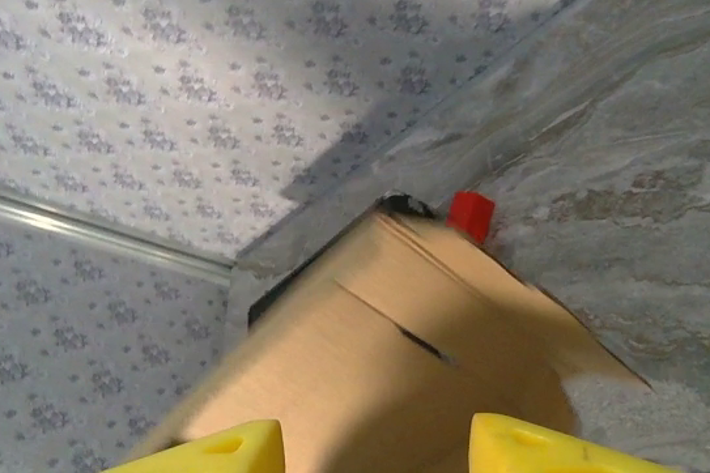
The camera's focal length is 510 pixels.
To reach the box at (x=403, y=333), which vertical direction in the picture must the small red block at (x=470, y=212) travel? down
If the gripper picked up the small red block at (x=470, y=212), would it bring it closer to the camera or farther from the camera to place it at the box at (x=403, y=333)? closer
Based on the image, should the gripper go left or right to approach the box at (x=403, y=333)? right
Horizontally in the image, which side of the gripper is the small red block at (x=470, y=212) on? right
